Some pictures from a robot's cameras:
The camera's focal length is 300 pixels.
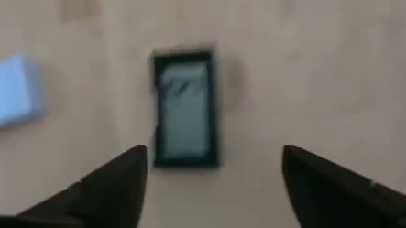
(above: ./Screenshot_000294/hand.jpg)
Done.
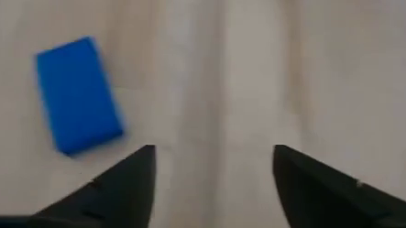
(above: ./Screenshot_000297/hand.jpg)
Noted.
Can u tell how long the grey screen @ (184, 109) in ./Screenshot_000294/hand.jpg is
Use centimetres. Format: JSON {"answer_cm": 6.0}
